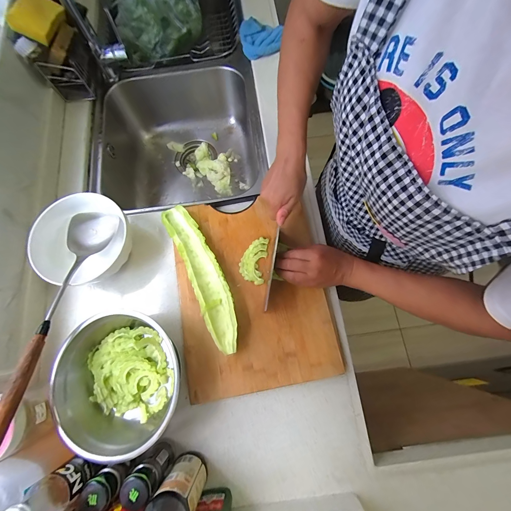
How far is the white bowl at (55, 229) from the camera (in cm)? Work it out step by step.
Edge pixels: (27, 238), (131, 238)
Real size: about 20.2 cm
Size in pixels = 131 - 27 = 104 px
Focal length: about 250 px
Distance = focal length * real size / size in pixels = 250 * 20.2 / 104 = 48.6 cm
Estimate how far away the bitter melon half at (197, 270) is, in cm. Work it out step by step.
Edge pixels: (176, 206), (236, 351)
Real size: about 29.9 cm
Size in pixels = sqrt((236 - 176)^2 + (351 - 206)^2) = 157 px
Distance = focal length * real size / size in pixels = 250 * 29.9 / 157 = 47.6 cm
